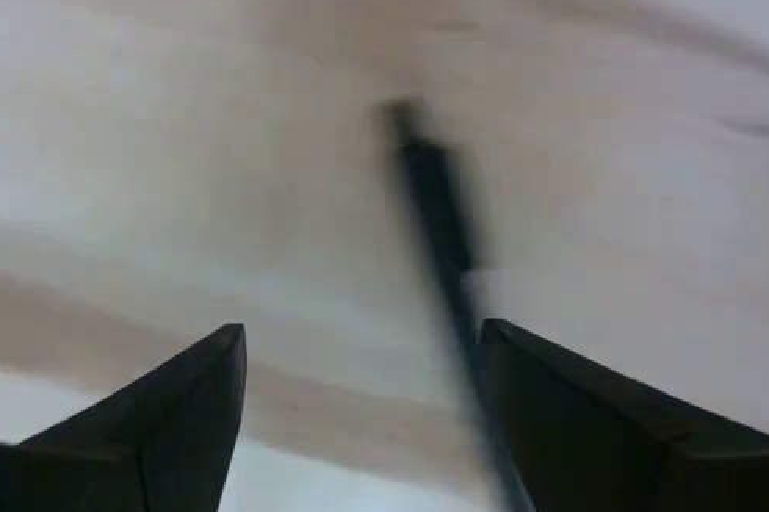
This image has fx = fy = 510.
**Looking through the gripper camera, what's the vertical distance between the gripper's aim line and the pen at column 437, row 237? Answer in millimeters. Just the number. Count up as positive.**
21

**For alignment with the pen at column 437, row 237, is a left correction of the hand required?**
nope

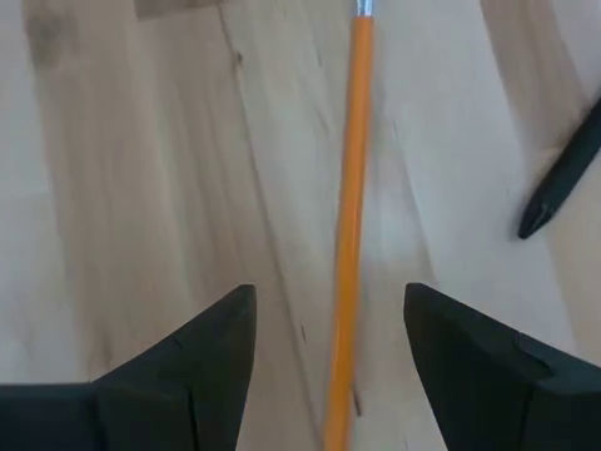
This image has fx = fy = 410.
**Looking through the gripper camera, what's the vertical distance between the gripper's aim line and the pencil? Answer in millimeters. Just the number. Use signs: + is up.**
5

**For alignment with the pencil, is a left correction of the hand required?**
nope

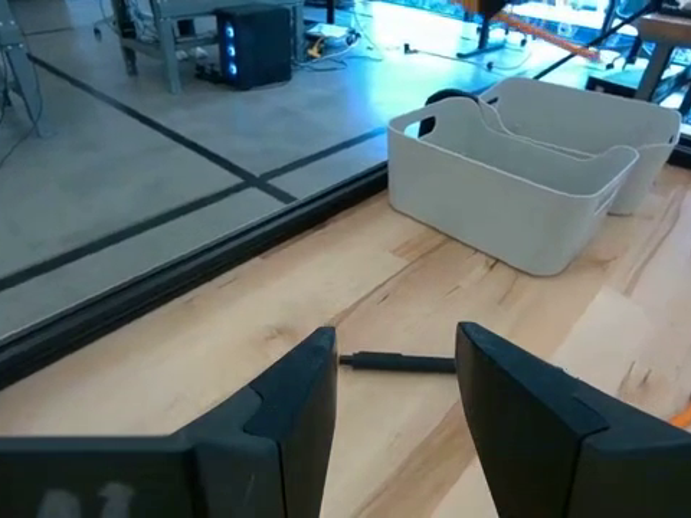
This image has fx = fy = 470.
**Looking through the gripper camera, what's the vertical distance between the gripper's aim line and the pen at column 398, row 364? Answer in millimeters. Just the number. Use signs: + is up.**
-107

**For alignment with the pen at column 398, row 364, is a left correction of the hand required?**
nope

